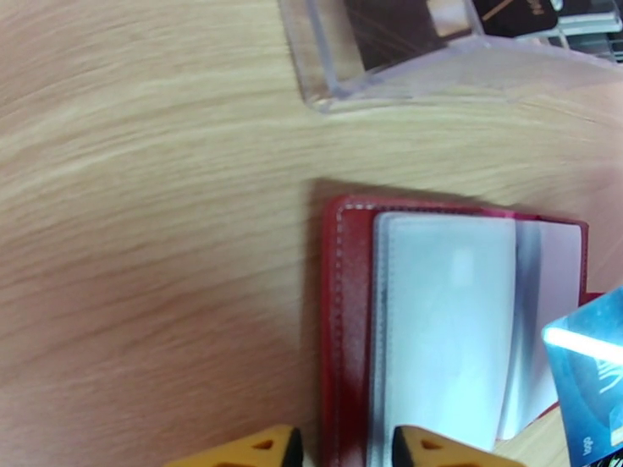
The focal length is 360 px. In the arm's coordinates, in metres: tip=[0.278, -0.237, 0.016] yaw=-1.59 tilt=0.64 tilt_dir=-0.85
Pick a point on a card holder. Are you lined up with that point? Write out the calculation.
Card holder: pixel (440, 330)
Going straight down, the gripper lands at: (346, 437)
Error right in the picture ≈ 0.026 m
Error up in the picture ≈ 0.030 m
Picture right, in the arm's axes = (cos(yaw), sin(yaw)) = (cos(-1.59), sin(-1.59)) = (-0.019, -1.000)
Picture up, in the arm's axes = (-sin(yaw), cos(yaw)) = (1.000, -0.019)
Move = error right * picture right + error up * picture up = 0.026 * (-0.019, -1.000) + 0.030 * (1.000, -0.019) = (0.030, -0.027) m
Target = tip + move = (0.278, -0.237) + (0.030, -0.027) = (0.308, -0.264) m
Length of the move = sqrt(0.030^2 + (-0.027)^2) = 0.040 m
Lined up (within 0.02 m)? 0.040 >= 0.02, so no
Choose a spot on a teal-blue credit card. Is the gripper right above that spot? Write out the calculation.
Teal-blue credit card: pixel (605, 364)
Going straight down, the gripper lands at: (346, 437)
Error right in the picture ≈ 0.090 m
Error up in the picture ≈ 0.011 m
Picture right, in the arm's axes = (cos(yaw), sin(yaw)) = (cos(-1.59), sin(-1.59)) = (-0.019, -1.000)
Picture up, in the arm's axes = (-sin(yaw), cos(yaw)) = (1.000, -0.019)
Move = error right * picture right + error up * picture up = 0.090 * (-0.019, -1.000) + 0.011 * (1.000, -0.019) = (0.009, -0.090) m
Target = tip + move = (0.278, -0.237) + (0.009, -0.090) = (0.287, -0.327) m
Length of the move = sqrt(0.009^2 + (-0.090)^2) = 0.090 m
Lined up (within 0.02 m)? 0.090 >= 0.02, so no
